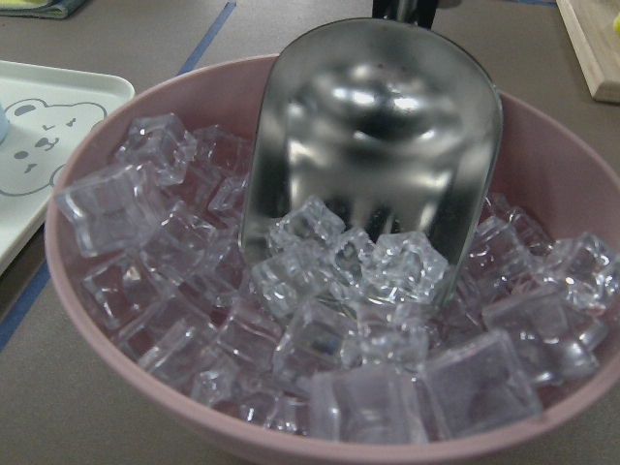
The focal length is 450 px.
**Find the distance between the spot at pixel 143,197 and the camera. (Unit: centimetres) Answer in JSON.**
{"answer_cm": 16.7}

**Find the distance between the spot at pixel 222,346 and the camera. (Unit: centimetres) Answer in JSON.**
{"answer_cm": 14.7}

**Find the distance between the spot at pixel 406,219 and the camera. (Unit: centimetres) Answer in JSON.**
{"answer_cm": 19.3}

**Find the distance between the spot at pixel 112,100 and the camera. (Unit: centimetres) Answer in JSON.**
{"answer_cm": 35.6}

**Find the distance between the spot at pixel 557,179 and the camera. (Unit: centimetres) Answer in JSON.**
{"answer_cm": 20.1}

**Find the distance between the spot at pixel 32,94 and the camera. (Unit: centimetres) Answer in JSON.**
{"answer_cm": 36.1}

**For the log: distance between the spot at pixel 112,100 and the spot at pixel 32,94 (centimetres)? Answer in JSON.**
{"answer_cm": 6.8}

